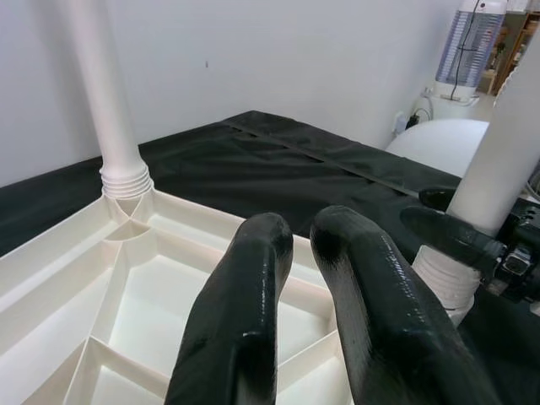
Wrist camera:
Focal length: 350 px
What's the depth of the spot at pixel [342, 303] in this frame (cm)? 7.8 cm
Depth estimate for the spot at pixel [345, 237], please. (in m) 0.078 m
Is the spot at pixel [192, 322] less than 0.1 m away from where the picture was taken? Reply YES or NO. YES
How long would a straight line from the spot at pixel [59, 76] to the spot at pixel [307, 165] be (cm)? 35.8 cm
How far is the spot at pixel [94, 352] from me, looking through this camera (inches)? 9.4 in
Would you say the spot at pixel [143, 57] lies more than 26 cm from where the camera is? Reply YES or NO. YES
